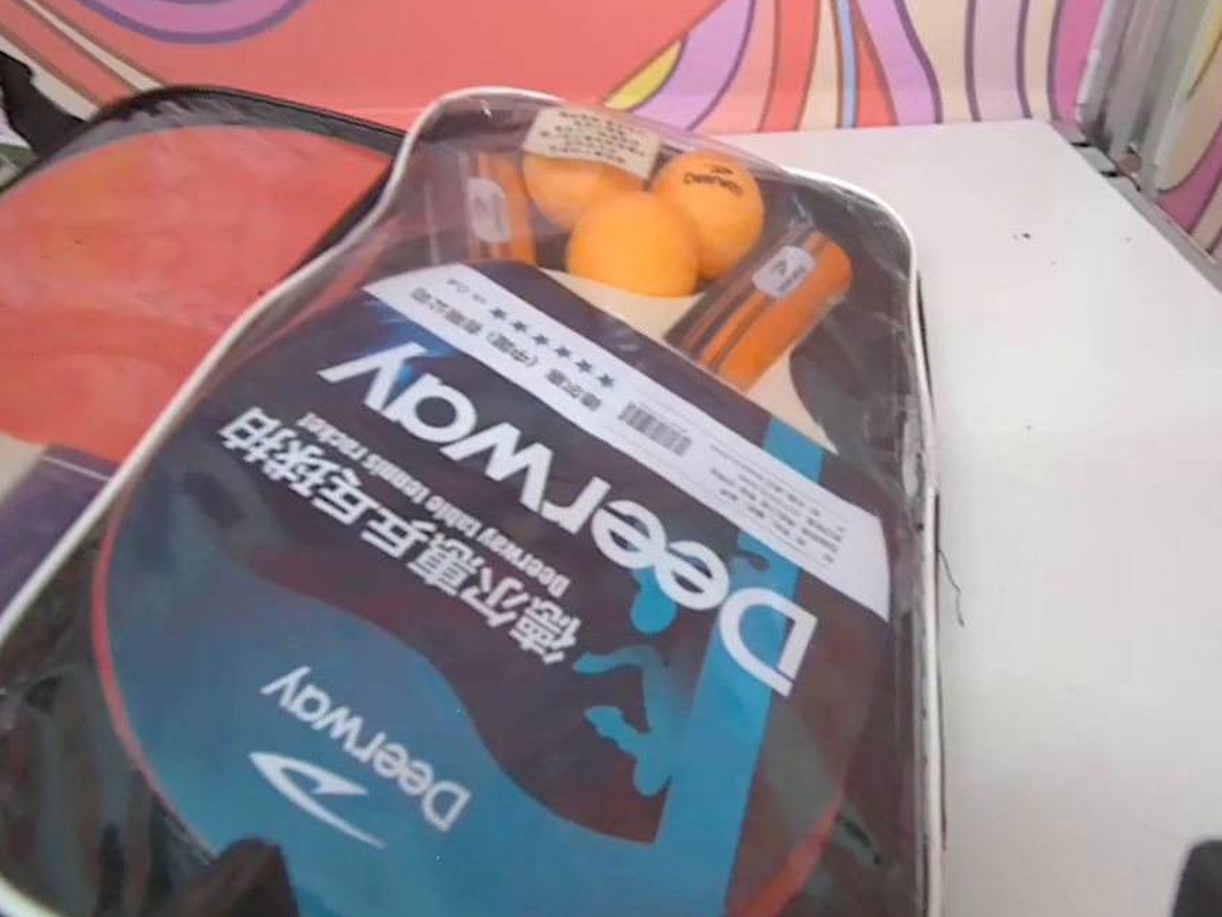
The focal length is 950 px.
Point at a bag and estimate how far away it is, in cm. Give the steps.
Position in the image: (477, 613)
Opposite edges: (166, 413), (938, 837)
Span in the image = √((938 - 166)² + (837 - 413)²) = 881 px
Real span ≈ 16.9 cm
Distance from the camera = focal length × real span / span in the image = 950 × 16.9 / 881 = 18.2 cm
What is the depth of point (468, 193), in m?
0.27
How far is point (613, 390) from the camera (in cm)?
23.4
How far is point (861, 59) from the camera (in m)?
0.47
